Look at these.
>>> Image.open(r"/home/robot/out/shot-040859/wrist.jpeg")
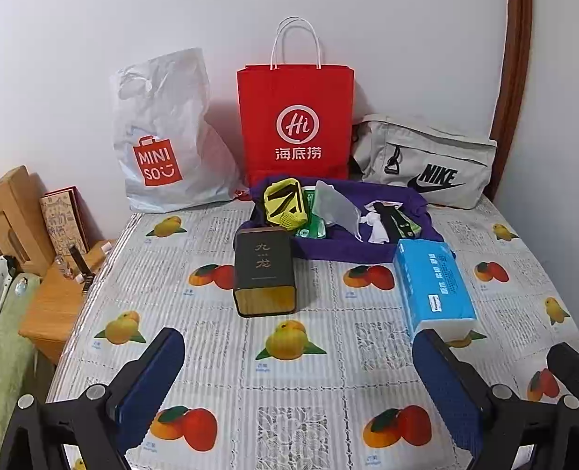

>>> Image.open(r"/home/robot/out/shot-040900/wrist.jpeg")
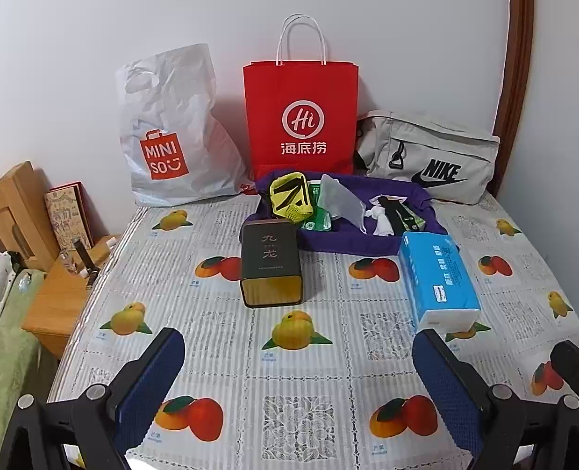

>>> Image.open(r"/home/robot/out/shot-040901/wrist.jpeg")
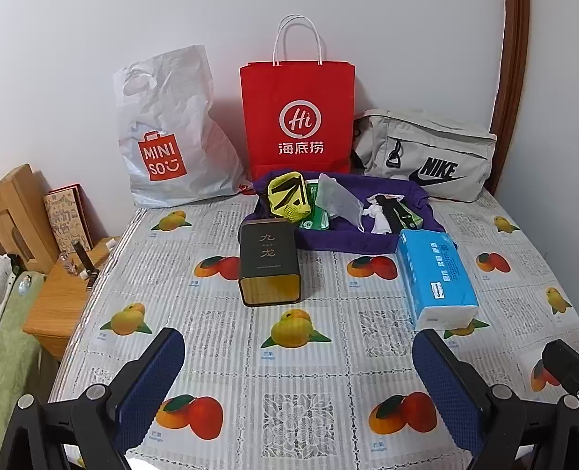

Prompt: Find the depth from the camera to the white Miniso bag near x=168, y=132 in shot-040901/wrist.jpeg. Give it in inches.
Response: The white Miniso bag near x=168, y=132 in shot-040901/wrist.jpeg sits 18 inches from the camera.

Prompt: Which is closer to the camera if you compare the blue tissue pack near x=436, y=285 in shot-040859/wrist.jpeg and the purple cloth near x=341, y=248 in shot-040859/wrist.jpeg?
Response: The nearer to the camera, of the blue tissue pack near x=436, y=285 in shot-040859/wrist.jpeg and the purple cloth near x=341, y=248 in shot-040859/wrist.jpeg, is the blue tissue pack.

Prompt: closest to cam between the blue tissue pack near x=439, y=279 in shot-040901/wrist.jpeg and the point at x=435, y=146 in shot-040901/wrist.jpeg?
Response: Of the blue tissue pack near x=439, y=279 in shot-040901/wrist.jpeg and the point at x=435, y=146 in shot-040901/wrist.jpeg, nearest the camera position is the blue tissue pack near x=439, y=279 in shot-040901/wrist.jpeg.

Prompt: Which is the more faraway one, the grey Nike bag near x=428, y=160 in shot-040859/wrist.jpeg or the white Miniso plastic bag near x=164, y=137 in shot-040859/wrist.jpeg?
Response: Of the grey Nike bag near x=428, y=160 in shot-040859/wrist.jpeg and the white Miniso plastic bag near x=164, y=137 in shot-040859/wrist.jpeg, the camera is farther from the grey Nike bag.

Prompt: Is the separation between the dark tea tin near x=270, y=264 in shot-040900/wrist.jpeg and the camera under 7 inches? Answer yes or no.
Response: No

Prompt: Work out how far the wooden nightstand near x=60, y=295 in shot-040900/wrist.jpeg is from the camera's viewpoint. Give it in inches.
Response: Along the camera's viewing axis, the wooden nightstand near x=60, y=295 in shot-040900/wrist.jpeg is 24 inches out.

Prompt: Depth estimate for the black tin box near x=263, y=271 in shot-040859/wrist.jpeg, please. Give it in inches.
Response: The black tin box near x=263, y=271 in shot-040859/wrist.jpeg sits 15 inches from the camera.

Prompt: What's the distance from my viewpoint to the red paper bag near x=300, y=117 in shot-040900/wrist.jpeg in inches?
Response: Along the camera's viewing axis, the red paper bag near x=300, y=117 in shot-040900/wrist.jpeg is 22 inches out.

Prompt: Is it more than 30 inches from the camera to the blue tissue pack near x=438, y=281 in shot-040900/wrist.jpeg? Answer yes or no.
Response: No

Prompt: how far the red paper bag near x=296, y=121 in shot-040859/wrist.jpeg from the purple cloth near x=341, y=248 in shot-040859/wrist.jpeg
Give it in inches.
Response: A straight line from the red paper bag near x=296, y=121 in shot-040859/wrist.jpeg to the purple cloth near x=341, y=248 in shot-040859/wrist.jpeg would be 11 inches long.

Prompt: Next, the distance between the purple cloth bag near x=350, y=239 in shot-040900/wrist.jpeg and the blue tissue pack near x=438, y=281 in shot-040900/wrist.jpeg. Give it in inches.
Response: From the purple cloth bag near x=350, y=239 in shot-040900/wrist.jpeg to the blue tissue pack near x=438, y=281 in shot-040900/wrist.jpeg it is 6 inches.

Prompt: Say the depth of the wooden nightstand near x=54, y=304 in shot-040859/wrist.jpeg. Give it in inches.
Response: In camera coordinates, the wooden nightstand near x=54, y=304 in shot-040859/wrist.jpeg has a depth of 23 inches.

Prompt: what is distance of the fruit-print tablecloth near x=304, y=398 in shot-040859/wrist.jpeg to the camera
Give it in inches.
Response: From the lens, the fruit-print tablecloth near x=304, y=398 in shot-040859/wrist.jpeg is about 12 inches away.

